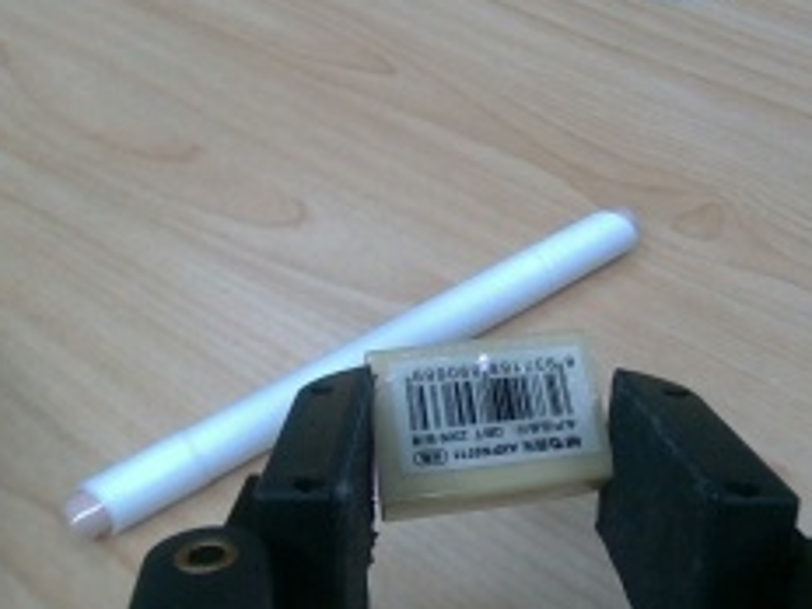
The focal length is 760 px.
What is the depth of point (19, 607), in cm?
15.4
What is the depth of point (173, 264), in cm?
19.8
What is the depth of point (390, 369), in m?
0.10
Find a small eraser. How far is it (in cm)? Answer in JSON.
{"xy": [488, 425], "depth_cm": 10.0}
